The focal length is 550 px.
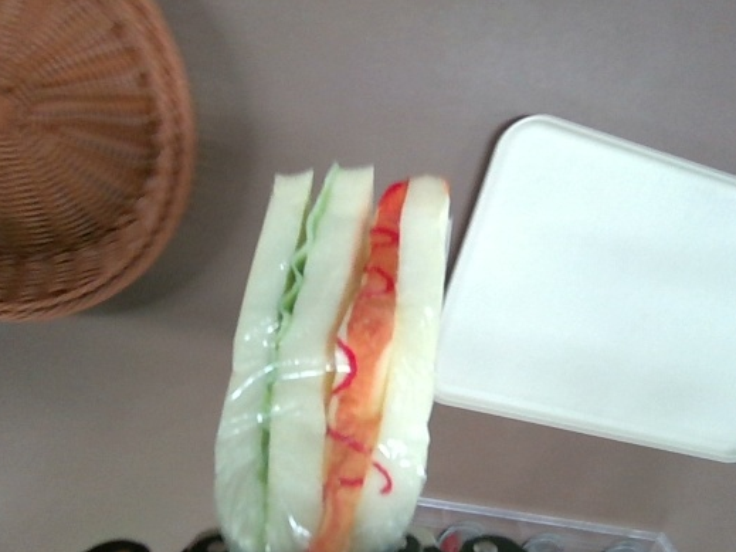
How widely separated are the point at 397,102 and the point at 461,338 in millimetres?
209

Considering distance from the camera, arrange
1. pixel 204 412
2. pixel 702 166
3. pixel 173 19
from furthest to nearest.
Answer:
pixel 204 412
pixel 702 166
pixel 173 19

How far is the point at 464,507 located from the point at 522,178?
34.1 centimetres

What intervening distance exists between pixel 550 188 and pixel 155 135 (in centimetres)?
31.1

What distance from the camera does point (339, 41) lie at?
41.5 centimetres

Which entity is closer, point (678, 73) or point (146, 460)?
point (678, 73)

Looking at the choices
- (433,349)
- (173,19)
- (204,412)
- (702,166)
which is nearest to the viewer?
(433,349)

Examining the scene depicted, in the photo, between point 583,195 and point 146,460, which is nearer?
point 583,195

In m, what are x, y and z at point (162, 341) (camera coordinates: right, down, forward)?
(-0.179, 0.058, 0.489)

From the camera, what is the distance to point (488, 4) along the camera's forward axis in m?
0.408

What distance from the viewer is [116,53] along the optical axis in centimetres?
40.3

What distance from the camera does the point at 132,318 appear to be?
1.578ft

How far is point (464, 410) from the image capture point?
1.707 ft

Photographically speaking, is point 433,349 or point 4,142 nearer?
point 433,349

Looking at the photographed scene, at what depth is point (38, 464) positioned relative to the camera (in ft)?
1.730

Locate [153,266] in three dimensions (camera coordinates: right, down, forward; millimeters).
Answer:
(-176, -8, 465)

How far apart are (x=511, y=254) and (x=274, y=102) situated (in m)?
0.228

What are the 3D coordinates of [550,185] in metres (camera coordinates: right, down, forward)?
(0.151, -0.075, 0.450)

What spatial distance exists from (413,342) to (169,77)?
0.320 metres

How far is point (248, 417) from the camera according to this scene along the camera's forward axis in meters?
0.118

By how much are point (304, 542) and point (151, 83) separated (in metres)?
0.384

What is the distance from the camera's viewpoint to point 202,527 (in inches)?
21.94

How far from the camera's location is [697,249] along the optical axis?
1.545ft
